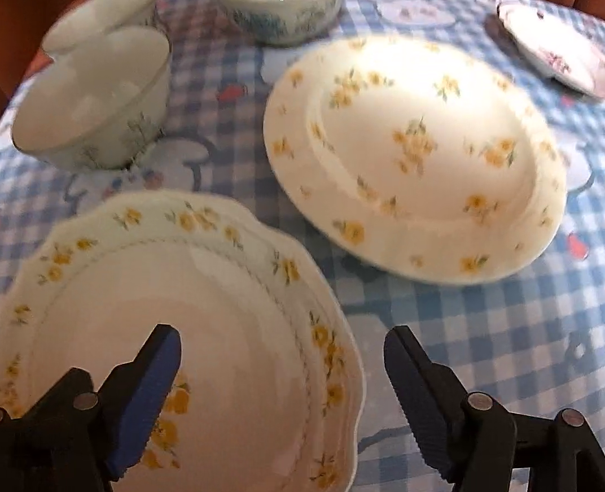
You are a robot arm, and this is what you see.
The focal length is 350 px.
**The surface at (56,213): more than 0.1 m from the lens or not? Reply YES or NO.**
YES

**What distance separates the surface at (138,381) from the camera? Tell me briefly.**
Roughly 0.076 m.

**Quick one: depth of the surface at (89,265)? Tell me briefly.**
I'd estimate 0.179 m.

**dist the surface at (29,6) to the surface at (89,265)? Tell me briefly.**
Somewhere around 0.460 m.

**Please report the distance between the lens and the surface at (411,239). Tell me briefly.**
About 0.169 m.

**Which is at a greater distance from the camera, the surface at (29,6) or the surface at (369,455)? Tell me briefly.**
My answer is the surface at (29,6).

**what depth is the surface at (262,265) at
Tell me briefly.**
0.170 m from the camera.

